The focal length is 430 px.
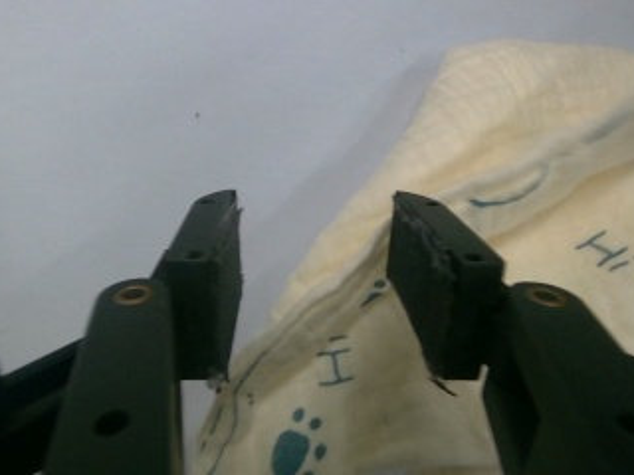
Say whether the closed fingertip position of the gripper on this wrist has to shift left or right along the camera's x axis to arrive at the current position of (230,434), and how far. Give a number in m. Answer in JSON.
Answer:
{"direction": "left", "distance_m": 0.024}

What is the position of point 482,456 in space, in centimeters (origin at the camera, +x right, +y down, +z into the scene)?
(4.1, 5.4, 10.9)

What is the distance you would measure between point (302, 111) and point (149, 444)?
0.147 meters

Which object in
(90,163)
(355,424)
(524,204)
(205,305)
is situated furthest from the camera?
(90,163)

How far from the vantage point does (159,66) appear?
0.572ft

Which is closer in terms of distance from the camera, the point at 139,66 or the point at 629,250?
the point at 629,250

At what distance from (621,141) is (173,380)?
0.153 m

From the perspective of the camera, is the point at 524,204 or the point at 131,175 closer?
the point at 524,204

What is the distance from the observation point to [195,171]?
0.159 meters

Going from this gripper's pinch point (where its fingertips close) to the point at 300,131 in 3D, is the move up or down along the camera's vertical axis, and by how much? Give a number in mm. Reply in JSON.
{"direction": "up", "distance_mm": 44}

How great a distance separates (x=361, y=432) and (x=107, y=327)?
2.77 inches

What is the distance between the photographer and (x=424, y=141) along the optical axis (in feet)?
0.449

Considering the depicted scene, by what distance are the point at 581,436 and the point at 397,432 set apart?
6.5 cm

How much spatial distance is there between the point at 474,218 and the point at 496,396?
0.223ft

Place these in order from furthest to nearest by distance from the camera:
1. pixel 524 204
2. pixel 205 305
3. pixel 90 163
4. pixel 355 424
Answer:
pixel 90 163 → pixel 524 204 → pixel 355 424 → pixel 205 305

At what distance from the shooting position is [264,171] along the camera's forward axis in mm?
162

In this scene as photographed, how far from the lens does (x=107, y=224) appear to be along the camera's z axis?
148mm

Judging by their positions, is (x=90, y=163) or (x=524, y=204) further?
(x=90, y=163)

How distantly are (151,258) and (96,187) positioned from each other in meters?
0.036

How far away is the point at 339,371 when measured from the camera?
0.357ft

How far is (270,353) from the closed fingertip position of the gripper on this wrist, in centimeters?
3.1

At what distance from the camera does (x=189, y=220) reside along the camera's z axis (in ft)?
0.300

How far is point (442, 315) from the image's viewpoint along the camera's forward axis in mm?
79

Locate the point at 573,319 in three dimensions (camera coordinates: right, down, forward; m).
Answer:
(0.040, 0.013, 0.070)

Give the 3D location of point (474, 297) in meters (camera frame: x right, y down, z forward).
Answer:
(0.027, 0.011, 0.077)

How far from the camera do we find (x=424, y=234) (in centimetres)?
8.8

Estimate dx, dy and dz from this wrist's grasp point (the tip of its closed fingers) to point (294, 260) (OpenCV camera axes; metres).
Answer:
(-0.010, 0.006, 0.039)
